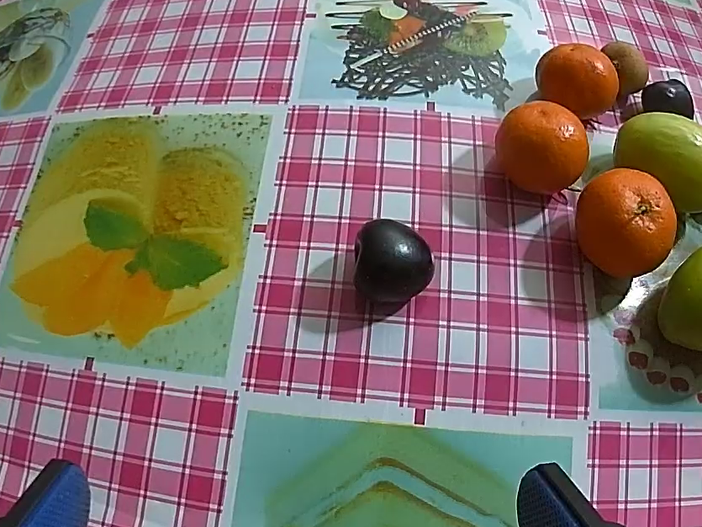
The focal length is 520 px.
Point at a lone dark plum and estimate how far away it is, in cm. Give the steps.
Location: (393, 260)
Edges: (394, 220), (394, 303)
Apparent size = 303 − 220 = 83 px
Actual size ≈ 2.8 cm
Depth = focal length × actual size / apparent size = 520 × 2.8 / 83 = 17.5 cm
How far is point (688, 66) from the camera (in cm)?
20.1
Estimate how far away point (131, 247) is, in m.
0.20
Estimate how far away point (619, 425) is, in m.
0.16
